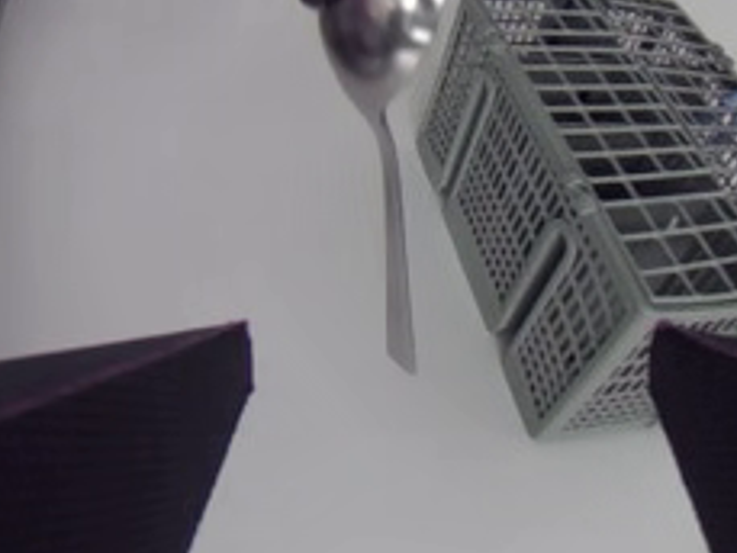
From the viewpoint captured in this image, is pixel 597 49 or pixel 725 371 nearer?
pixel 725 371

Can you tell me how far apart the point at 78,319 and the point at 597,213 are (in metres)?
0.24

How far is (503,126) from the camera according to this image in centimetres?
33.9

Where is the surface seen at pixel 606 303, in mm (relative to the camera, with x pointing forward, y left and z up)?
(275, -92, -12)

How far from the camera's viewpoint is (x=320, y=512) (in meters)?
0.30

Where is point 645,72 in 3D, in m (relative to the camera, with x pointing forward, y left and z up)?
(0.334, -0.137, 0.099)

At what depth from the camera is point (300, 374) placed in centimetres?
34.1

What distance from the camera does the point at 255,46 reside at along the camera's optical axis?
48.4 cm

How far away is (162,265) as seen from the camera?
362mm

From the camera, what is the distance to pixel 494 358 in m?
0.37

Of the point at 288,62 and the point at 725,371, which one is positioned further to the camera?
the point at 288,62

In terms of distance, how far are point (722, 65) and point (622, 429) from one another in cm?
20.7

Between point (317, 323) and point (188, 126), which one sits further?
point (188, 126)

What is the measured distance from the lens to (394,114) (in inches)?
18.43

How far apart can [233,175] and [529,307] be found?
0.18 m

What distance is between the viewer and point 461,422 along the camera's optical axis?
0.34 meters

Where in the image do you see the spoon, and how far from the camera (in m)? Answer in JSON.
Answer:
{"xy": [387, 46], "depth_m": 0.111}

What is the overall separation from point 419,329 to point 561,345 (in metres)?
0.08
